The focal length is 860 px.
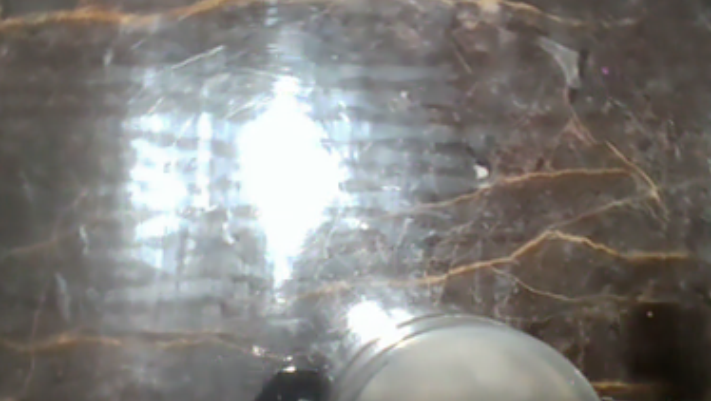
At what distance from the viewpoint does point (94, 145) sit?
0.872ft

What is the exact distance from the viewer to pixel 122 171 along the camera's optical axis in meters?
0.266

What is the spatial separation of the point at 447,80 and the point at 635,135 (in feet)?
0.203

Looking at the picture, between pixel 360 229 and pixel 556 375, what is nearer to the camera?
pixel 556 375

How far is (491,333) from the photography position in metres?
0.191

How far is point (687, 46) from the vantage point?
0.283m

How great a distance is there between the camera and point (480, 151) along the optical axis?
275 mm

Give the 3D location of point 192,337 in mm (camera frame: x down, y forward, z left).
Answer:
(42, 263, 50)

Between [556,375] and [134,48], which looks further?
[134,48]

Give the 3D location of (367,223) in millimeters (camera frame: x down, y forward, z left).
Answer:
(7, 271, -4)

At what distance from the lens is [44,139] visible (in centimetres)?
26.4

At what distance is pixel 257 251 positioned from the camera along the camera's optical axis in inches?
10.52

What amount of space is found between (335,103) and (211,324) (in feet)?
0.261

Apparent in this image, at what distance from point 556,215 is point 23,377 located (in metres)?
0.173

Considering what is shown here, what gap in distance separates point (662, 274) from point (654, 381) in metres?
0.033

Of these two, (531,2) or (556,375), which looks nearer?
(556,375)

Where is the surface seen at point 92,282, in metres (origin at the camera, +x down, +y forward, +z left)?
(0.025, 0.262, 0.082)

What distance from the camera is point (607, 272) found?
275 mm

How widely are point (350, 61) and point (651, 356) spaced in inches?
5.18

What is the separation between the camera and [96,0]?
270 millimetres

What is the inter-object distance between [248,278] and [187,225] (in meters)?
0.025
